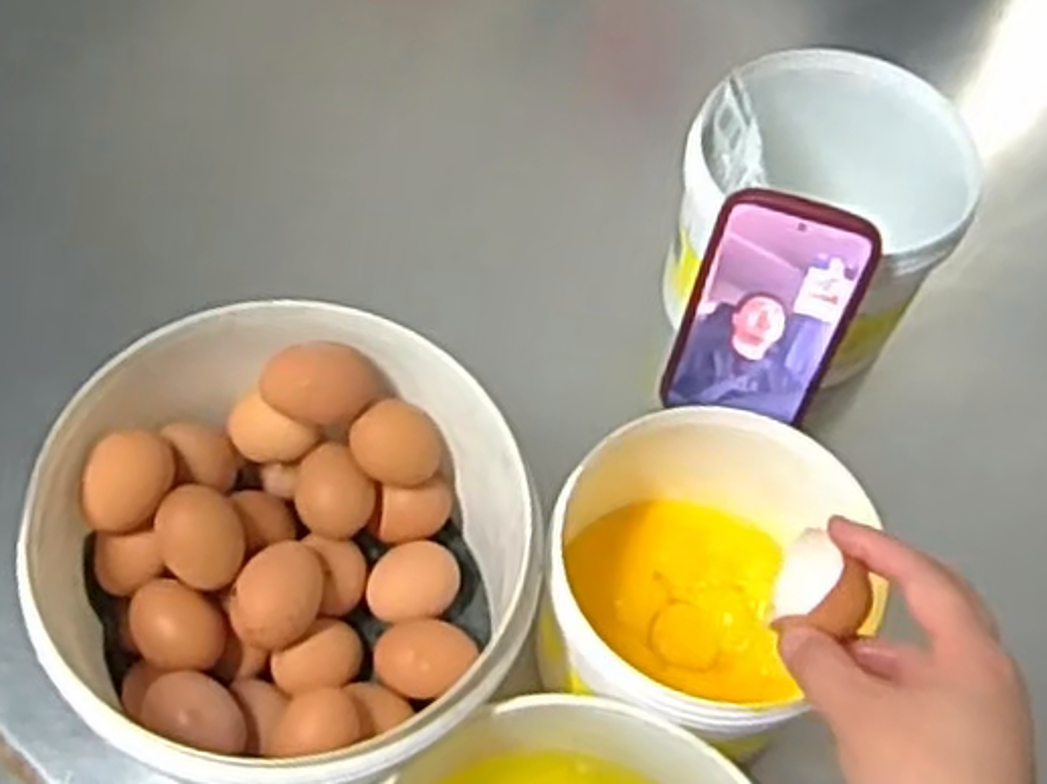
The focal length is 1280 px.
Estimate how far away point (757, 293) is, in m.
0.689
